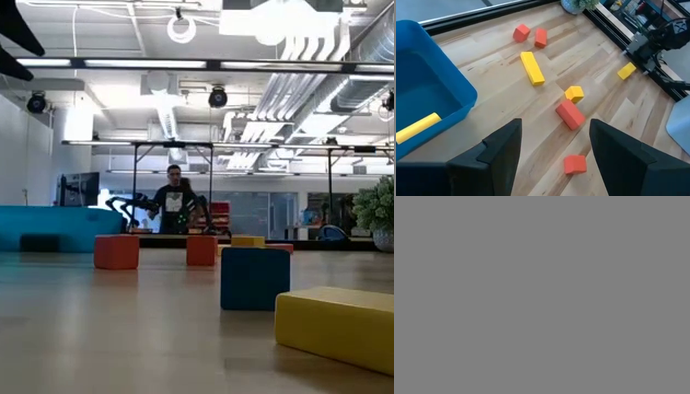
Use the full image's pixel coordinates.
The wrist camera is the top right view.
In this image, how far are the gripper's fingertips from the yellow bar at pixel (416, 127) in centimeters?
24.6 centimeters.
